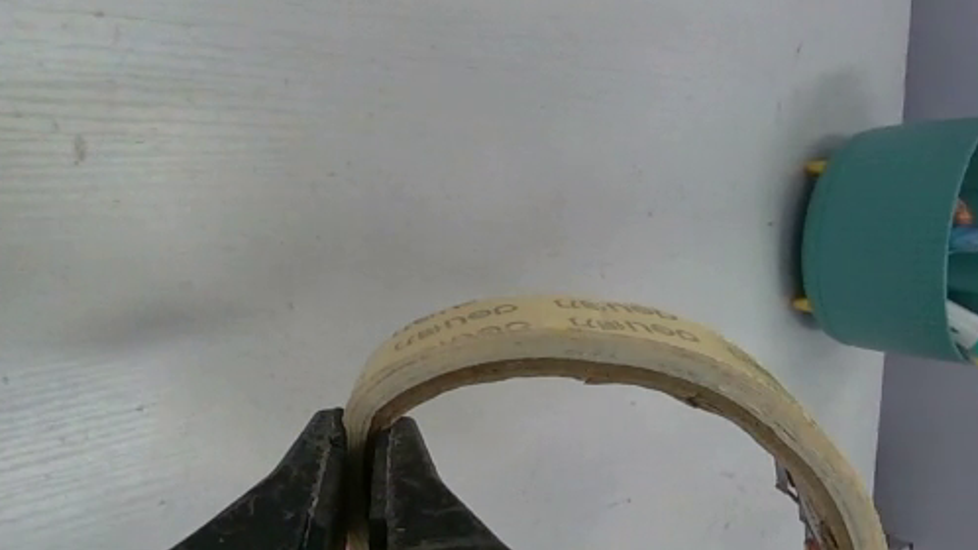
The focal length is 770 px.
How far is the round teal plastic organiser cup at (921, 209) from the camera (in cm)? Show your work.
Actual size ~ 13.5 cm
Edge pixels: (907, 352), (931, 123)
Apparent size = sqrt((931 - 907)**2 + (352 - 123)**2) = 230 px
Distance from the camera = focal length * actual size / apparent size = 770 * 13.5 / 230 = 45.2 cm
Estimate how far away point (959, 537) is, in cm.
66.6
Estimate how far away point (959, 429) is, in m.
0.646
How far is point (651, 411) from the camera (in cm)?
43.4
